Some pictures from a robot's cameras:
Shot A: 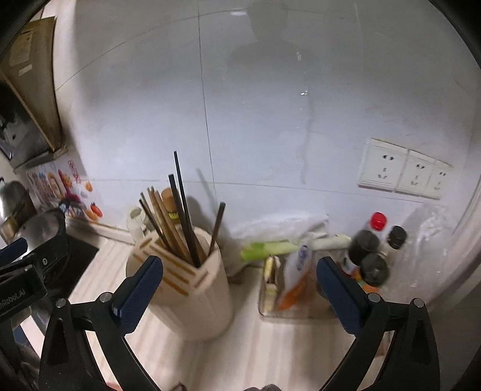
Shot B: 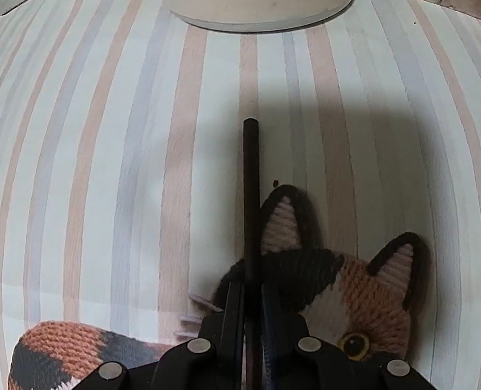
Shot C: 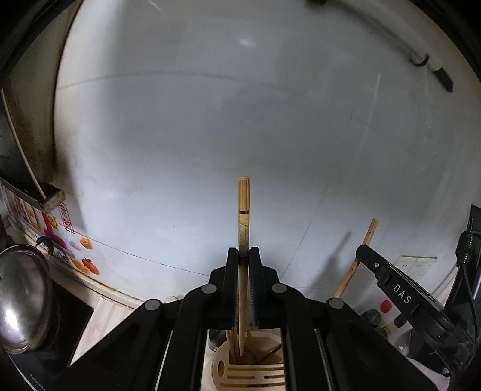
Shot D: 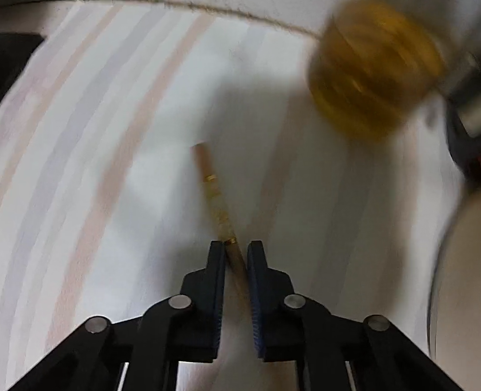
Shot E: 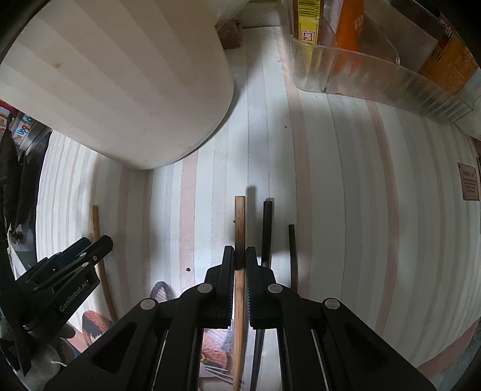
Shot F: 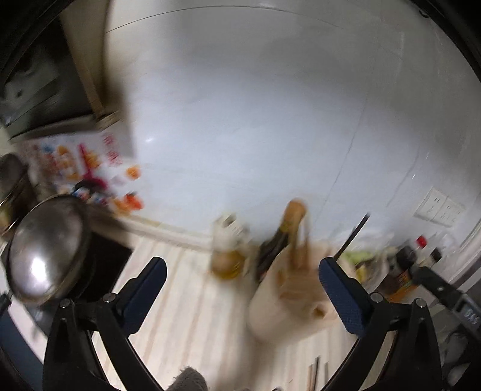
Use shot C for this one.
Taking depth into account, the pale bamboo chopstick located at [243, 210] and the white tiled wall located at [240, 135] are 95 mm apart.
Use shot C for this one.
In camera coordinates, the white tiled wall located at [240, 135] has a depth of 165 mm.
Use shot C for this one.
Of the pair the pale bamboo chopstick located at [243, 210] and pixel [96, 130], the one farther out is pixel [96, 130].
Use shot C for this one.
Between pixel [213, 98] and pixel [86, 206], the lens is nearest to pixel [213, 98].
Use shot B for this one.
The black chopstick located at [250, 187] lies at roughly 132 mm from the camera.
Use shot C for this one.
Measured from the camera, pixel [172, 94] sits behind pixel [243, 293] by 33 mm.
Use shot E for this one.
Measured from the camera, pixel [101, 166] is 207 mm away.
